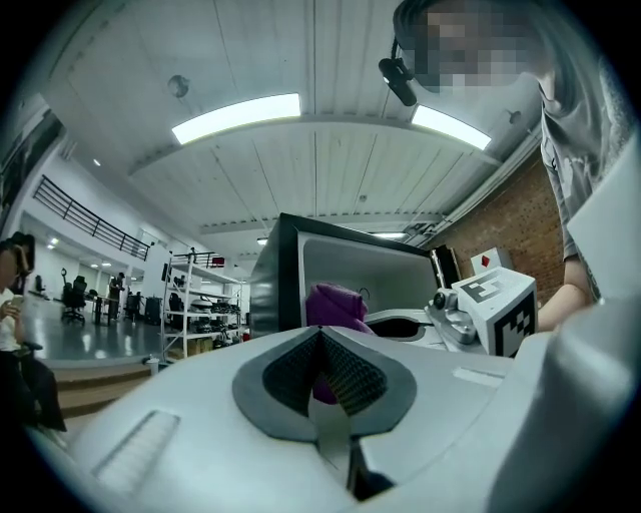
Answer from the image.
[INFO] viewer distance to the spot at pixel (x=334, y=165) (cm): 189
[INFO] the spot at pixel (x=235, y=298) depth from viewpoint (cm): 330
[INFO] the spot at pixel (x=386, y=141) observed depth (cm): 152
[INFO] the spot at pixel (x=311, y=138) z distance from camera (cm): 149
